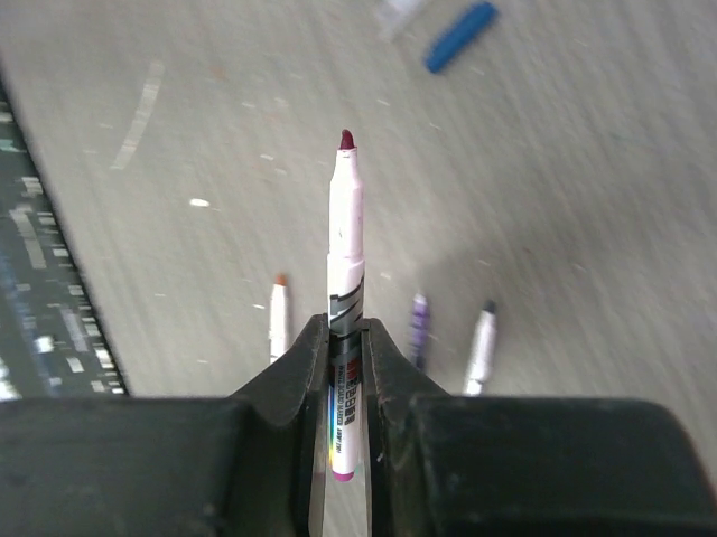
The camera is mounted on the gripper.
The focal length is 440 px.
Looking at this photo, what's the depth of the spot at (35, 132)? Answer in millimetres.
326 millimetres.
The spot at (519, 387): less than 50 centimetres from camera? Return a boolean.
True
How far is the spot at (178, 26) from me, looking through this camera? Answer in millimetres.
281 millimetres.
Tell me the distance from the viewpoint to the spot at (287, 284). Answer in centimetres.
27.8 centimetres.
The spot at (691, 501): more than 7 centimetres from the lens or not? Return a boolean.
False
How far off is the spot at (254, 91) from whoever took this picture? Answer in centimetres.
27.0 centimetres.
